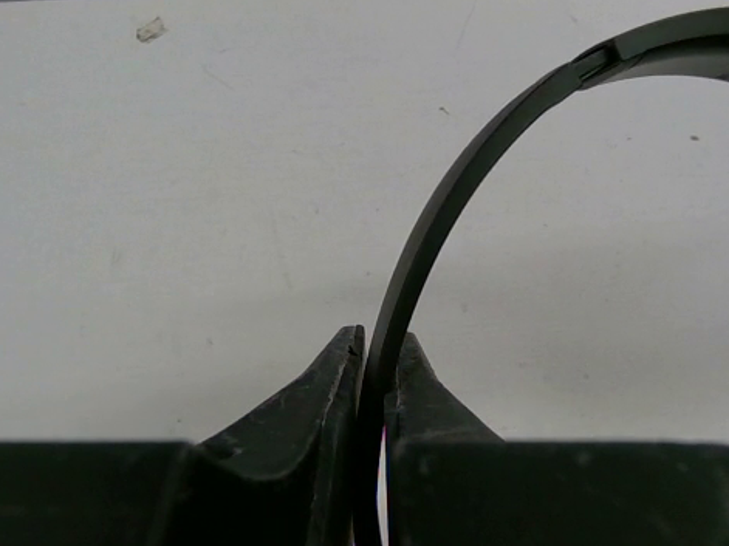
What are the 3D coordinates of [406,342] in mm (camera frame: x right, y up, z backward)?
(9, -15, -130)

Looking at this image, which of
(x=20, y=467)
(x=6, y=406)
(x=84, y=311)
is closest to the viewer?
(x=20, y=467)

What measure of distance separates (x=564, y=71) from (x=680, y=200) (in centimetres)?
40.5

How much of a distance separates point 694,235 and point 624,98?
141mm

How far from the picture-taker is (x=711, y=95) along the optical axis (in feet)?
1.65

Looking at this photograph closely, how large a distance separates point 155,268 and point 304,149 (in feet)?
0.47

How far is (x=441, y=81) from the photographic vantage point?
20.08 inches

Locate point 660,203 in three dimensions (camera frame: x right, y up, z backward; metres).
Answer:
(0.225, 0.053, -0.447)

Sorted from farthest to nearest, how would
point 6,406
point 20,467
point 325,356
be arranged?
point 6,406 > point 325,356 > point 20,467

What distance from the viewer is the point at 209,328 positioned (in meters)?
0.40

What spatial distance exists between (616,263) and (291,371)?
0.24 m

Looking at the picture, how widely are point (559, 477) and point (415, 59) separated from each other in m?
0.53

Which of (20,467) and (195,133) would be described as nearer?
(20,467)

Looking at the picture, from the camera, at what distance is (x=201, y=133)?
483 mm

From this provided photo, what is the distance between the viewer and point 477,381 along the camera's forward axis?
1.243 ft

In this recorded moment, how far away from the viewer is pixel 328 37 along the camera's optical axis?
537mm

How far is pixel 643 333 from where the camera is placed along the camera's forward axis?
0.39 meters

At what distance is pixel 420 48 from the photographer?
530mm

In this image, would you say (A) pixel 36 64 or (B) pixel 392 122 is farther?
(A) pixel 36 64

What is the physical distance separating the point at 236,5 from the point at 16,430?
39.8 cm

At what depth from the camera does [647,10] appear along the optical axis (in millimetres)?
559

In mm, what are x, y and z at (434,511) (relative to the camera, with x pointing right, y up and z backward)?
(4, -13, -32)
